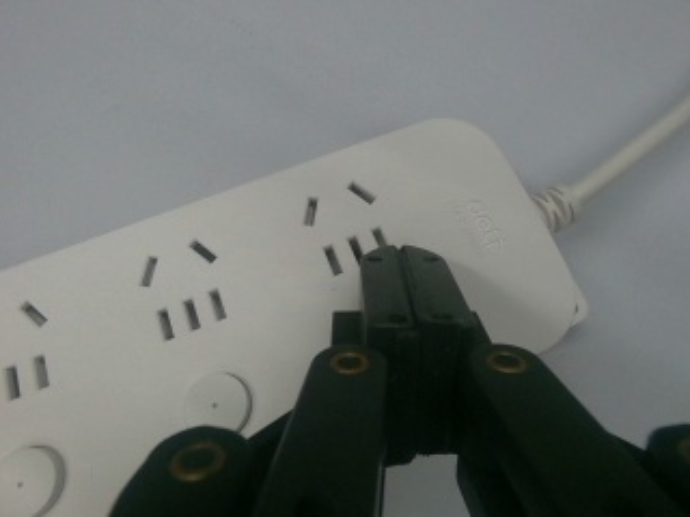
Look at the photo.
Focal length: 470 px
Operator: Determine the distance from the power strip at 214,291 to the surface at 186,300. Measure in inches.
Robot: They're about 0.3in apart.
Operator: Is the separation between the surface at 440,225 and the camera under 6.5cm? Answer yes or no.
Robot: no
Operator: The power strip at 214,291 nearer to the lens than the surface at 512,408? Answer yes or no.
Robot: no
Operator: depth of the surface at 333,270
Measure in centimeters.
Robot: 12.0cm or so.
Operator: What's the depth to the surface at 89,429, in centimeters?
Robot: I'd estimate 10.5cm.
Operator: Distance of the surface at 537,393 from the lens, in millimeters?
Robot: Roughly 64mm from the viewpoint.
